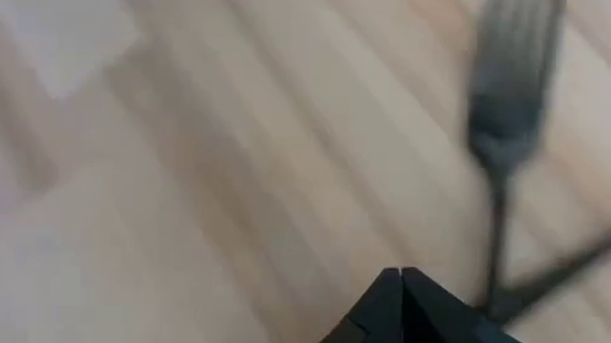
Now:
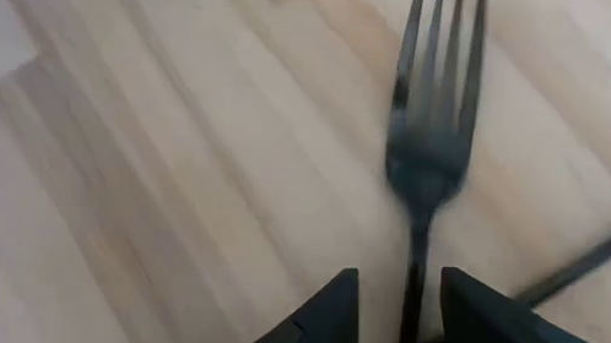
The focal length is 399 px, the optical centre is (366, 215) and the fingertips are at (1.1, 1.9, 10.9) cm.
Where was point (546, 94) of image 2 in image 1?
out of view
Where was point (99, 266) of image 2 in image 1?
[211, 229]
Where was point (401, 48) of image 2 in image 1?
[481, 30]
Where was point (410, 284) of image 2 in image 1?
[491, 240]
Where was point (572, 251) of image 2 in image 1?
out of view
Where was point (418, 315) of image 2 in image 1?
[502, 266]
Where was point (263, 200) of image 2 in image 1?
[356, 165]
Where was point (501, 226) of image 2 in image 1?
[570, 186]
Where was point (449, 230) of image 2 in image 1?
[524, 189]
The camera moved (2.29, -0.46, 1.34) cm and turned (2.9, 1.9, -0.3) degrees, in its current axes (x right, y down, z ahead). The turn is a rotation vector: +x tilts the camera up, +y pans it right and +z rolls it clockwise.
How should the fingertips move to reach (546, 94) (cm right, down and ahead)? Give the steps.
Match in image 1: out of view, so can't triangulate
Estimated depth: about 12.3 cm
Right of the camera = (x - centre x) * depth / focal length = (546 - 366) * 12.3 / 399 = 5.5 cm
Down from the camera = (y - centre y) * depth / focal length = (94 - 215) * 12.3 / 399 = -3.7 cm
From the fingertips = (right, down, depth) - fingertips = (5.5, -3.7, 12.3) - (1.1, 1.9, 10.9) = (4.4, -5.6, 1.4) cm
Between the fingers? no
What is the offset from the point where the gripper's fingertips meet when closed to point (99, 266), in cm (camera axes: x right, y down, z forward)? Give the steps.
Match in image 1: (211, 229)
Lens distortion: small
With the camera's turn undone = (211, 229) rotated by (-2.9, -1.9, 0.3) degrees = (195, 249)
Parallax in x = 195 - 99 = 96 px
Pixels from centre = 195 - 366 = -171 px
Depth = (focal length * move right - pixels from centre * move ahead) / parallax = (399 * 2.29 - (-171) * 1.34) / 96 = (913.71 - (-229.14)) / 96 = 1142.85 / 96 = 11.9 cm
Right of the camera = (x - centre x) * depth / focal length = (99 - 366) * 11.9 / 399 = -8.0 cm
Down from the camera = (y - centre y) * depth / focal length = (266 - 215) * 11.9 / 399 = 1.5 cm
From the fingertips = (right, down, depth) - fingertips = (-8.0, 1.5, 11.9) - (1.1, 1.9, 10.9) = (-9.1, -0.4, 1.0) cm
Between the fingers? no
